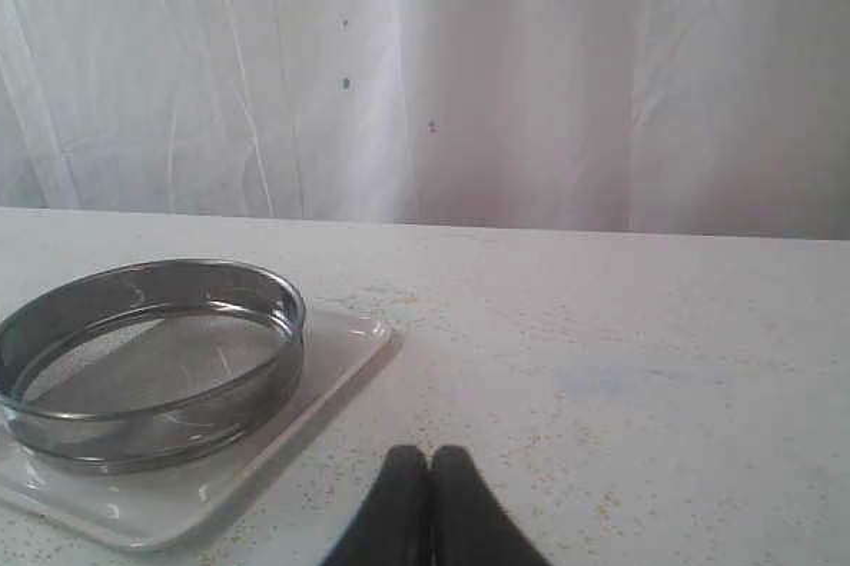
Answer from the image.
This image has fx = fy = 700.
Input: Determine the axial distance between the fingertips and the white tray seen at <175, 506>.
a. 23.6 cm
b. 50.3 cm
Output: a
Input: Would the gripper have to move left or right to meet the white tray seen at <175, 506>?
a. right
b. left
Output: b
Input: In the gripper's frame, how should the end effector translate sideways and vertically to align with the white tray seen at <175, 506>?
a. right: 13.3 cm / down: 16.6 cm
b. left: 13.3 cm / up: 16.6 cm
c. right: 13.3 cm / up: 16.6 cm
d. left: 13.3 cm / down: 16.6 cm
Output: d
